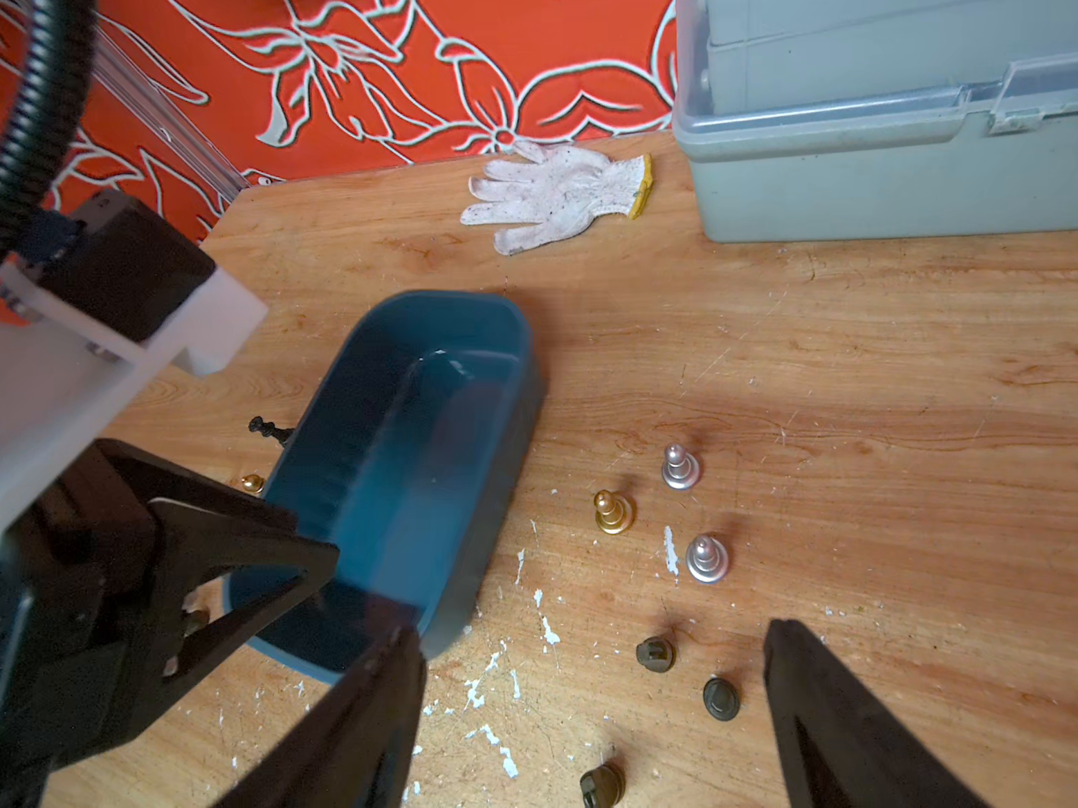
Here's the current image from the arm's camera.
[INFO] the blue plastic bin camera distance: 0.385 metres
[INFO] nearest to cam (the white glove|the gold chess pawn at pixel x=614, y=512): the gold chess pawn
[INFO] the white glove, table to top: 0.016 metres
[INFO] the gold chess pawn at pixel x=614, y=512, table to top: 0.039 metres
